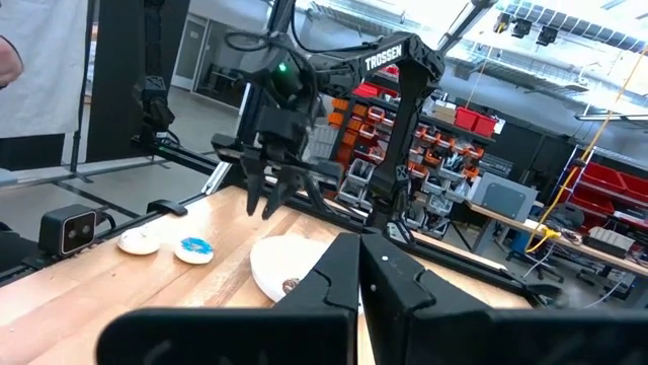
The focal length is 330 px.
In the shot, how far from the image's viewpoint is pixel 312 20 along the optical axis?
450.0 centimetres

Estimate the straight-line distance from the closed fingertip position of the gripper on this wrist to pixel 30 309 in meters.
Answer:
0.339

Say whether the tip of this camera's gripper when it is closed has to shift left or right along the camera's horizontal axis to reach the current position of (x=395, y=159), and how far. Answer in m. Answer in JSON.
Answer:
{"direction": "right", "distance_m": 0.142}

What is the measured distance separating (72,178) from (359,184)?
78.57 inches

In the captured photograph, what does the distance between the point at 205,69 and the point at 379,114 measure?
313.7cm

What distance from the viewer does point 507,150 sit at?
3606mm

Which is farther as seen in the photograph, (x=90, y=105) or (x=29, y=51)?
(x=90, y=105)

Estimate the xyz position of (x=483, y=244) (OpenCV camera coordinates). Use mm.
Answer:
(1210, 462, 2488)

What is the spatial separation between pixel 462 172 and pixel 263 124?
2027 millimetres

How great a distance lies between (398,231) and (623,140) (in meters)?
4.871

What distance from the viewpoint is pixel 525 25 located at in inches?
139.38

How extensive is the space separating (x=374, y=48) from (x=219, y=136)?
28.4cm

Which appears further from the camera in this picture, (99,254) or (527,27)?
(527,27)

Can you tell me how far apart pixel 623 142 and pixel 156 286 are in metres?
5.397

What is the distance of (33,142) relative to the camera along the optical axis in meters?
2.089

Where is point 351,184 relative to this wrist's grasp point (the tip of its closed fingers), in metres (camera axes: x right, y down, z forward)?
(0.189, -0.019, 2.309)

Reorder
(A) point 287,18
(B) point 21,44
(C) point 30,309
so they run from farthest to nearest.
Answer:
1. (B) point 21,44
2. (A) point 287,18
3. (C) point 30,309

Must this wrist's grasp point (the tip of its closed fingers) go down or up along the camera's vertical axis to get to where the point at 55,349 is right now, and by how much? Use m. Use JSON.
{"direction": "down", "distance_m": 0.115}

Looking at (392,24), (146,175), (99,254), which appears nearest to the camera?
(99,254)

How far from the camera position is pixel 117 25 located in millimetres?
2241

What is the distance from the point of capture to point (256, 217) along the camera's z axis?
0.642m

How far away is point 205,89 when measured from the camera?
4586mm

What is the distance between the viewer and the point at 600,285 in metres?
3.475

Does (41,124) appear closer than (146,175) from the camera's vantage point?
Yes

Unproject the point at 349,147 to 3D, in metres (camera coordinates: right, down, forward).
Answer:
(0.192, -0.279, 2.507)

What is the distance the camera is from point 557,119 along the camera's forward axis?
408.2 cm

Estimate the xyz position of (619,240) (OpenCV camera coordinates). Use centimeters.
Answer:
(201.3, 38.7, 221.9)
